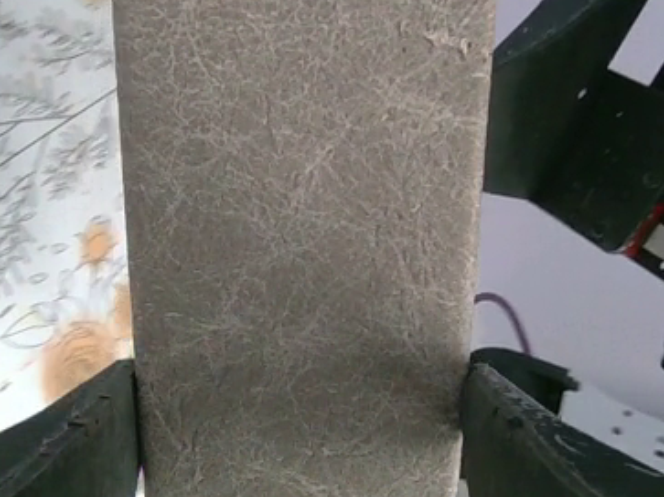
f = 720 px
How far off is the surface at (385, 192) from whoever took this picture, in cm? Approximately 13.0 cm.
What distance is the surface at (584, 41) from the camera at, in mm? Approximately 215 mm.
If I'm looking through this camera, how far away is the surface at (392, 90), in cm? Approximately 12.6 cm.
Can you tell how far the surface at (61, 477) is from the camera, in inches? Approximately 3.6 in.
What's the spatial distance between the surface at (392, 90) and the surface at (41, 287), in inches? Approximately 7.7 in.
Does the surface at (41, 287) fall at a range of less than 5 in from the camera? No.
